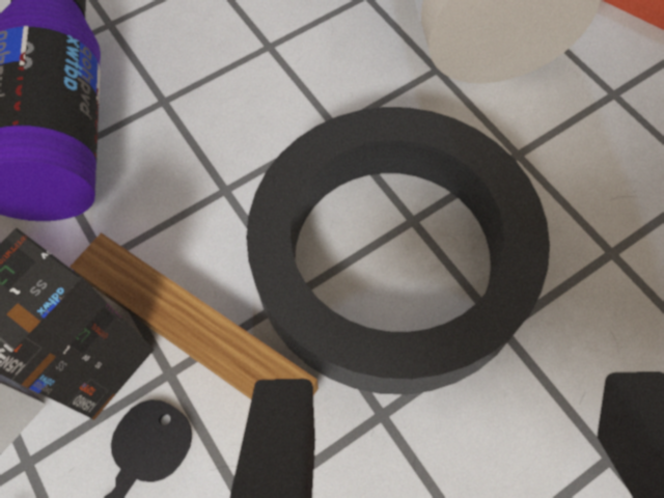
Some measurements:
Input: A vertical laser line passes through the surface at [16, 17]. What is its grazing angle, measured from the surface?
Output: Approx. 85 deg.
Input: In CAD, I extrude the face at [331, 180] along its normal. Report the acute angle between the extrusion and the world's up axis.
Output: Approx. 90 deg.
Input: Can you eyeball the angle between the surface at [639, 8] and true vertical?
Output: Approx. 1 deg.
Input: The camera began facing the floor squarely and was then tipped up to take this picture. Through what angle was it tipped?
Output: Approx. 25 deg.
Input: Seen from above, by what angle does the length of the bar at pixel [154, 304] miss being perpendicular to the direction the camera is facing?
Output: Approx. 34 deg.
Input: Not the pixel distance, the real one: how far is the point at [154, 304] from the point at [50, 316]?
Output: Approx. 6 cm.
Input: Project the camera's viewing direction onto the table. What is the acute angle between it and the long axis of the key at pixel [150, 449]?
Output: Approx. 33 deg.
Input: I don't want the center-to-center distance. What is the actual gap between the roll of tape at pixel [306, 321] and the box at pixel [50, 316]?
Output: Approx. 4 cm.
